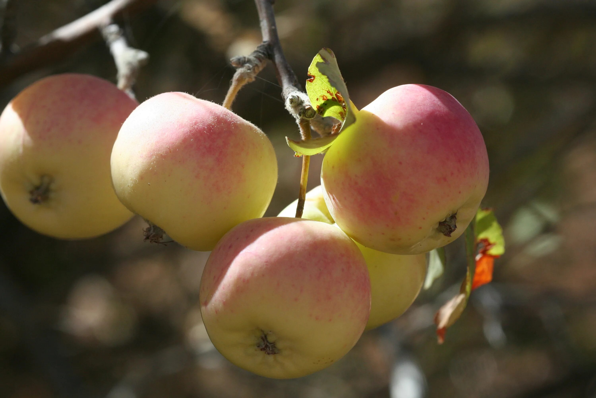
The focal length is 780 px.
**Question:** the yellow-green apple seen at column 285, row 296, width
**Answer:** Looks like 56 mm.

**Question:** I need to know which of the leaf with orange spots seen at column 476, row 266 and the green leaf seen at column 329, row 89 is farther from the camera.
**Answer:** That would be the leaf with orange spots.

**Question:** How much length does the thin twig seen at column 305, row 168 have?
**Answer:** Looks like 34 mm.

